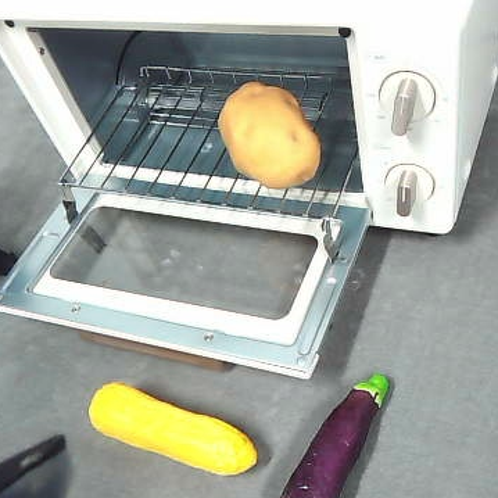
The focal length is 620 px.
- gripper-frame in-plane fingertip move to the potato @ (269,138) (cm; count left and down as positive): +1.4, -3.9
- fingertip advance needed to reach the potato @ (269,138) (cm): 34.9
